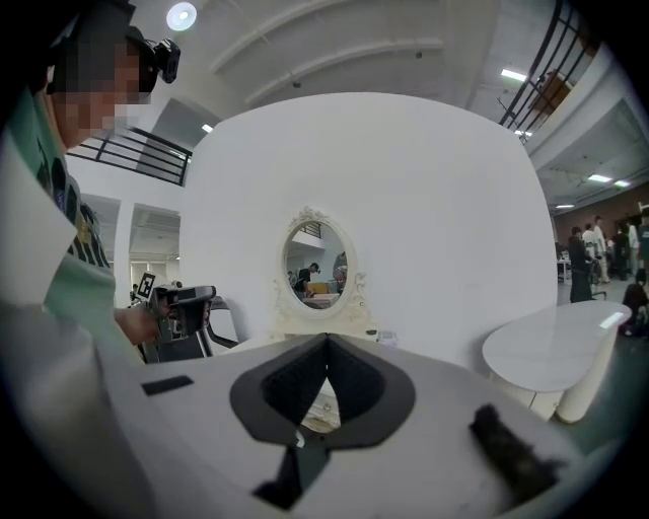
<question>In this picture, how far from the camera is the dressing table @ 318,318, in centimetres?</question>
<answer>~93.5 centimetres</answer>
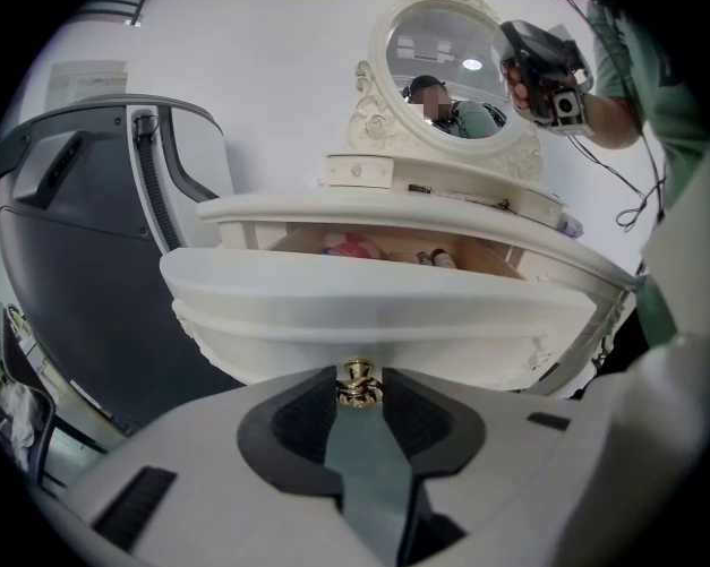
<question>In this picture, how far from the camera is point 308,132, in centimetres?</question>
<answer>~45.5 centimetres</answer>
